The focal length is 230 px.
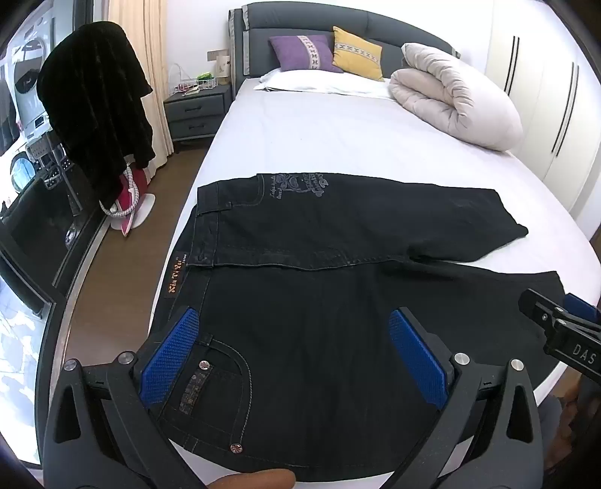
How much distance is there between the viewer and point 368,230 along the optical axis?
341 mm

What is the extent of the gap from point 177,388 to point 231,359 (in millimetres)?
70

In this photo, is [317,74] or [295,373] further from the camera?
[317,74]

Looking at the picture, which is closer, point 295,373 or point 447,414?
point 447,414

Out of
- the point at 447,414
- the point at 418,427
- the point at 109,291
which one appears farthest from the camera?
the point at 109,291

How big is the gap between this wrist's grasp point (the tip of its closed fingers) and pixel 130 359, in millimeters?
91

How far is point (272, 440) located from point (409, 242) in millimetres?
320

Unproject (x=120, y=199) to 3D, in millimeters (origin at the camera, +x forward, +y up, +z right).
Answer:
(1012, 283, -969)

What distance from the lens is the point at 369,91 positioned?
1.069 meters

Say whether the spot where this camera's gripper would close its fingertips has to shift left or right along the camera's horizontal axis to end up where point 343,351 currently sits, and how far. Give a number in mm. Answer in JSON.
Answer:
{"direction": "right", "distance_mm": 55}

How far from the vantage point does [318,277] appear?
28.8 centimetres

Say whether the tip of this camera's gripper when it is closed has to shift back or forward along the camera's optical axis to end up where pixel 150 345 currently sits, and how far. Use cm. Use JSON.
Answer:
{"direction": "back", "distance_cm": 6.0}

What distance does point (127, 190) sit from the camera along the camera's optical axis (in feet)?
3.322

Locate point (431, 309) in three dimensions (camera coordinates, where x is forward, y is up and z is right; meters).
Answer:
(0.258, -0.078, 0.181)

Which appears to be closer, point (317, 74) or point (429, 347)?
point (429, 347)

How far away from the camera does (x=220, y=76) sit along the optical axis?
141.1cm

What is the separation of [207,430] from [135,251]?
1.131 m

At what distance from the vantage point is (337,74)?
110.5cm

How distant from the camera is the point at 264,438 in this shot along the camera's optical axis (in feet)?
0.544

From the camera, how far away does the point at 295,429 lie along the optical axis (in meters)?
0.174

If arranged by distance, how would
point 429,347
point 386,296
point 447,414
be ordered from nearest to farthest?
1. point 447,414
2. point 429,347
3. point 386,296

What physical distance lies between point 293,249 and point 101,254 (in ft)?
4.205

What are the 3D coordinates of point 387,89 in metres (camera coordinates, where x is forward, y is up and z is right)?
(1.096, 0.993, 0.581)

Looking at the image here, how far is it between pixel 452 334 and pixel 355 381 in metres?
0.148

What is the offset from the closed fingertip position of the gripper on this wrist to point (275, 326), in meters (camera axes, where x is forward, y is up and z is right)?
(0.115, -0.050, -0.020)

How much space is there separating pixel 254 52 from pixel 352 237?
191.6 centimetres

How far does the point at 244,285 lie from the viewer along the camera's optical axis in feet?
0.909
